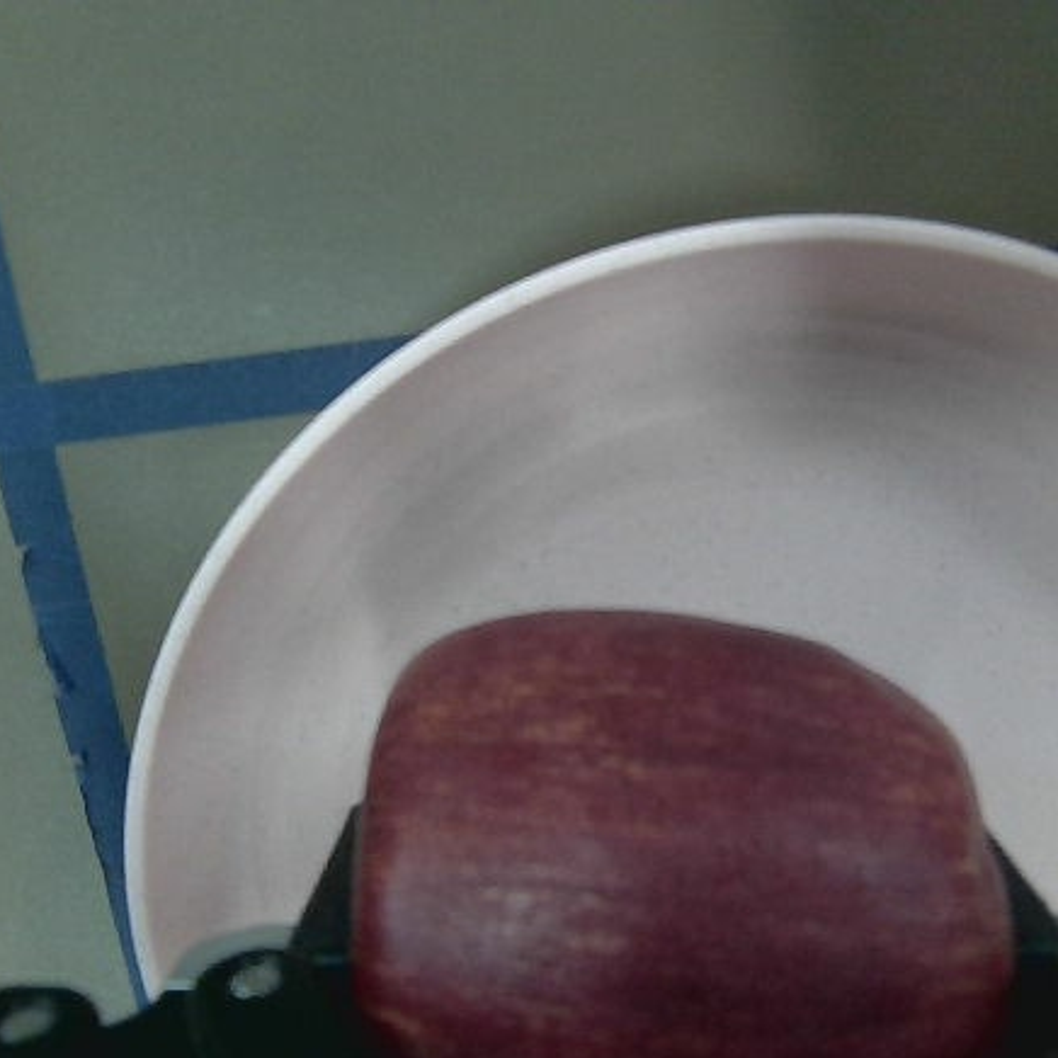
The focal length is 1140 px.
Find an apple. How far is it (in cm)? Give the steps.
Location: (683, 903)
Opposite edges: (355, 888), (1003, 888)
Span in the image = 1003 - 355 = 648 px
Real span ~ 6.5 cm
Depth = focal length * real span / span in the image = 1140 * 6.5 / 648 = 11.4 cm
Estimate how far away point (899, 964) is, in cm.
10.7
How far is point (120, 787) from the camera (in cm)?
19.7
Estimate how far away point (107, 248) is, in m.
0.17
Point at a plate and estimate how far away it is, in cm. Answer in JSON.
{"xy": [925, 447], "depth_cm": 17.8}
